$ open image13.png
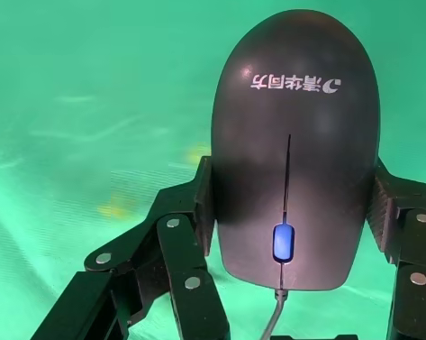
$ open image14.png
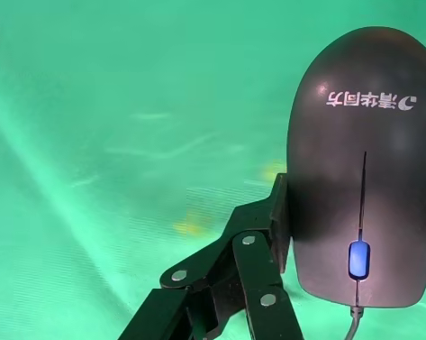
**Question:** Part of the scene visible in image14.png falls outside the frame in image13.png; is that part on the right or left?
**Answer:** left

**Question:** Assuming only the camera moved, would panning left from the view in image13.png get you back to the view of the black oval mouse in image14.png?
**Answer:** yes

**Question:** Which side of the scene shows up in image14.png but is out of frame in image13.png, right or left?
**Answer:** left

